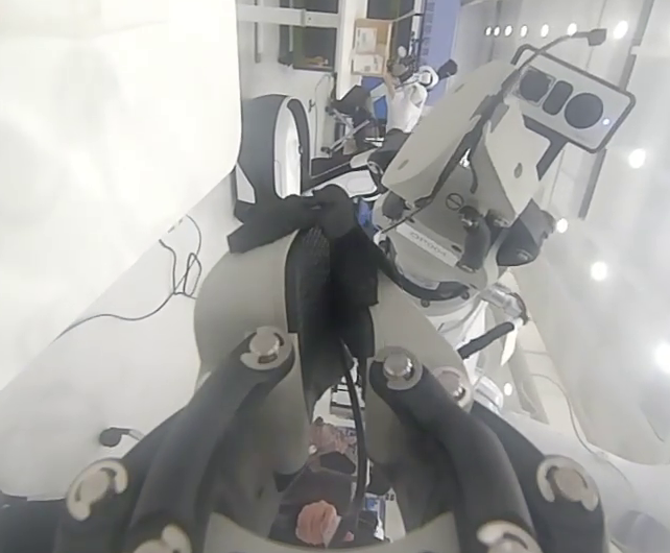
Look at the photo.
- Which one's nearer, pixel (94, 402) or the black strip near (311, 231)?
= black strip near (311, 231)
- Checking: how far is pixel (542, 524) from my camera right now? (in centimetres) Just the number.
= 7.1
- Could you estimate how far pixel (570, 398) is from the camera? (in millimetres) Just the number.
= 5412
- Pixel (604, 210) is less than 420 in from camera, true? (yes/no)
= yes
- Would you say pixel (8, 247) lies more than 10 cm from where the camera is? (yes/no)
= yes
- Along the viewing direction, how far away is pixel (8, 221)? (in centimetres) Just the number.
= 24.6
